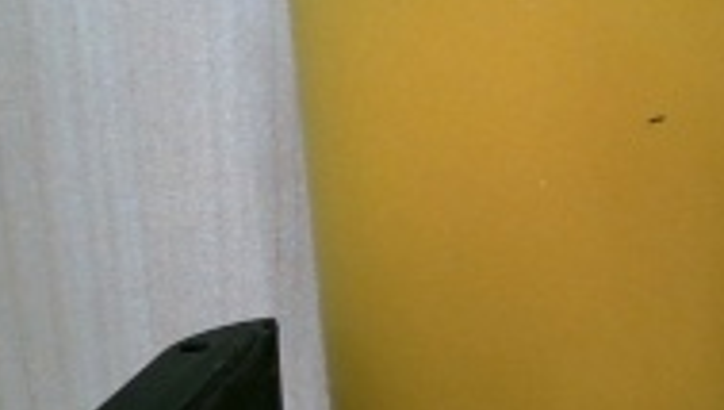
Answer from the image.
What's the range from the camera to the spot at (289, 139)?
5.5 inches
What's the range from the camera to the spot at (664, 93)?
3.8 inches
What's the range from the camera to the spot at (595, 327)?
3.8 inches
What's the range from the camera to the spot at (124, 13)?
5.7 inches
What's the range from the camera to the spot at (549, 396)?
3.9 inches
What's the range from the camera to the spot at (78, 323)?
5.6 inches
